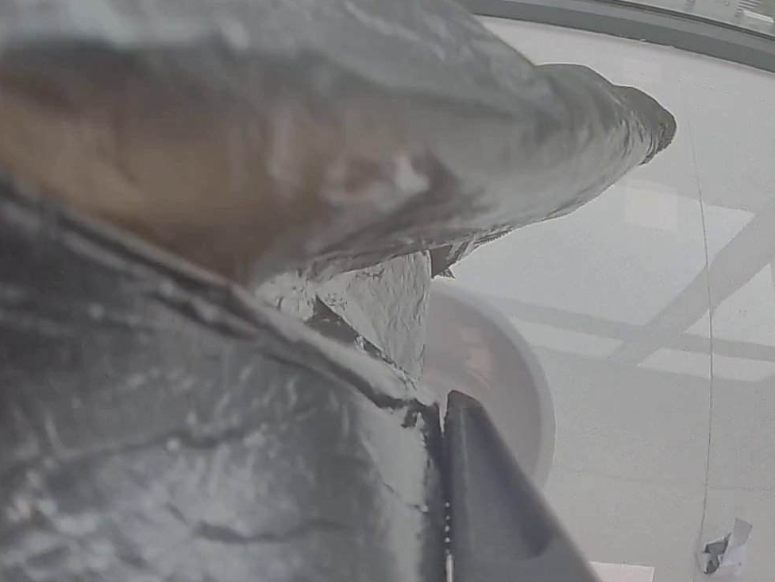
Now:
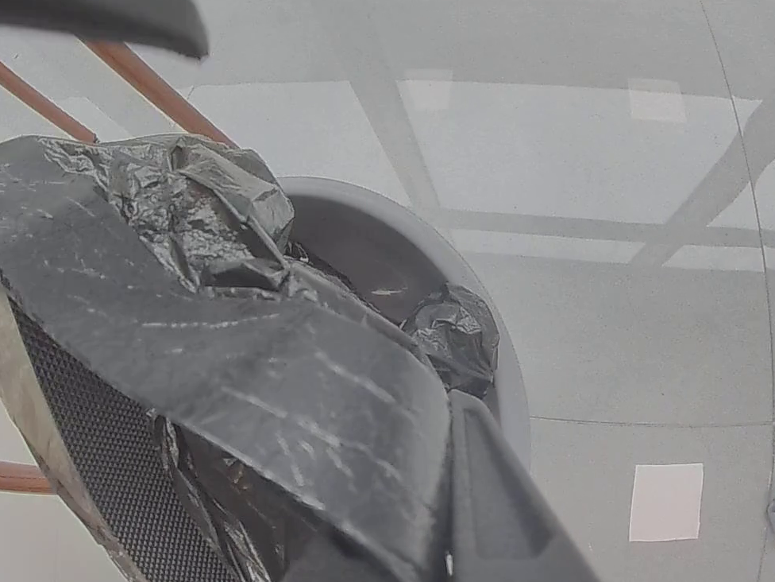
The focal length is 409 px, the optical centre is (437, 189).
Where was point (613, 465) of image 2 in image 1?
[584, 495]
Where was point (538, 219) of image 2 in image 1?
[550, 313]
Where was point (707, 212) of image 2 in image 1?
[671, 323]
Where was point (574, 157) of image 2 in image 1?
[581, 271]
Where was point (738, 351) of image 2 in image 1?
[682, 424]
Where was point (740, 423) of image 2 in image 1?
[679, 477]
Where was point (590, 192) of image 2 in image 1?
[589, 299]
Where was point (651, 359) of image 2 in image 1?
[619, 423]
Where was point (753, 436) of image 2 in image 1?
[688, 487]
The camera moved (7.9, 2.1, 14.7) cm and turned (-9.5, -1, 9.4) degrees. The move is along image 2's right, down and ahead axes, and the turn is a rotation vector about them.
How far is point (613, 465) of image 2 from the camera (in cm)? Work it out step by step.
Match in image 1: (584, 495)
Lens distortion: too large to triangulate
Depth by eye: about 28.2 cm
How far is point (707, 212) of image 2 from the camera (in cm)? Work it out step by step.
Match in image 1: (671, 323)
Lens distortion: too large to triangulate
Depth by eye: about 35.4 cm
